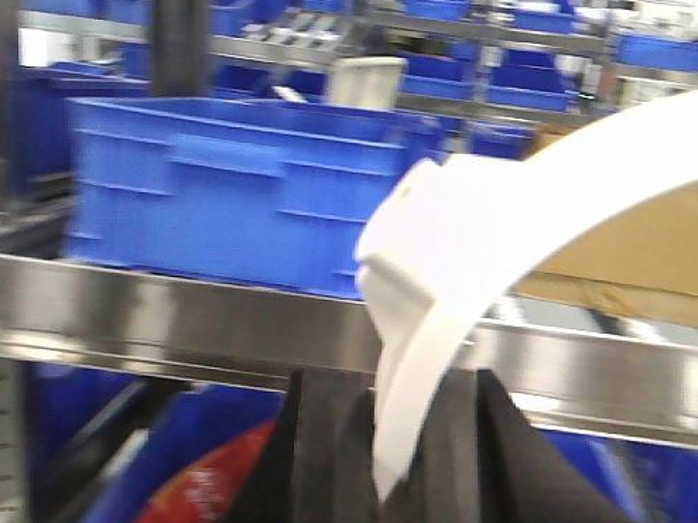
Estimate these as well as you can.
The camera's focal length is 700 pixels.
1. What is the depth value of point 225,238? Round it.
roughly 0.68 meters
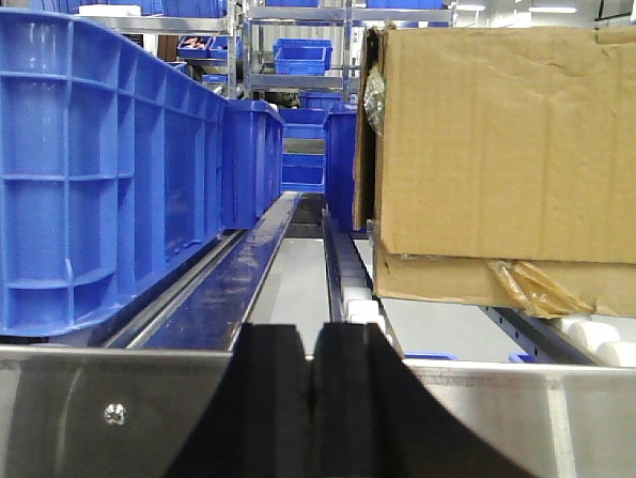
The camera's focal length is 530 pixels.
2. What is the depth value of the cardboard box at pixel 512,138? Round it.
roughly 0.36 meters
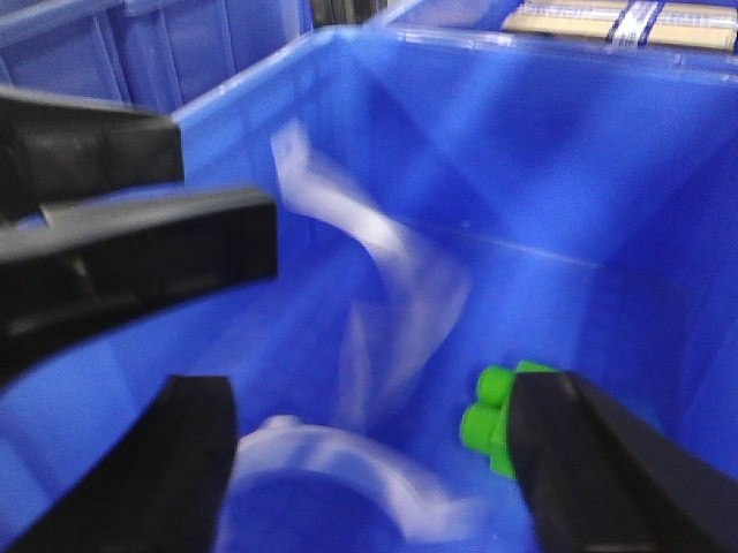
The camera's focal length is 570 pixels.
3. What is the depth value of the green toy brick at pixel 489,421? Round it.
roughly 0.33 meters
